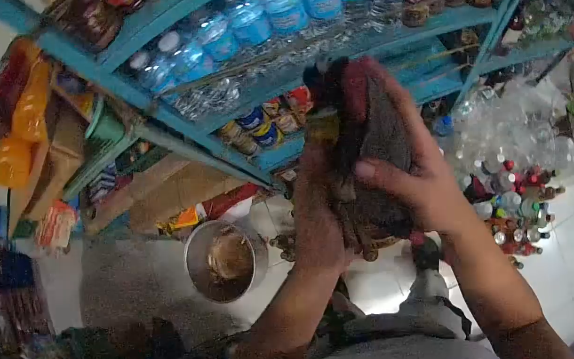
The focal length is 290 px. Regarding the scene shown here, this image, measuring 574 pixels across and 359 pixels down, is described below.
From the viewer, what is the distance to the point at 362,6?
430mm

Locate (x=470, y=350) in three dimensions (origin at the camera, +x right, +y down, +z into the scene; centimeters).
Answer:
(15.5, 14.9, 18.1)

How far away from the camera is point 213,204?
1275 mm

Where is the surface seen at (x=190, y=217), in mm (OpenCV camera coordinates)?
(-434, 160, 1230)

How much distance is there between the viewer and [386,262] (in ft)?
3.41

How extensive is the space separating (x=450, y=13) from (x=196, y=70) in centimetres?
50.1

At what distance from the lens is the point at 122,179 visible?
756mm

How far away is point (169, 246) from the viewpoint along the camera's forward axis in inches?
48.03

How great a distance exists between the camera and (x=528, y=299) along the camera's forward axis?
188 millimetres

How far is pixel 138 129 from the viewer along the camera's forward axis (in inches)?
19.39

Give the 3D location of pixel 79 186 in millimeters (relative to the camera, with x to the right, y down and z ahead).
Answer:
(-473, 1, 529)

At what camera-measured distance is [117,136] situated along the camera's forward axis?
1.555ft

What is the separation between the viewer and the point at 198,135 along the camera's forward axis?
587 mm
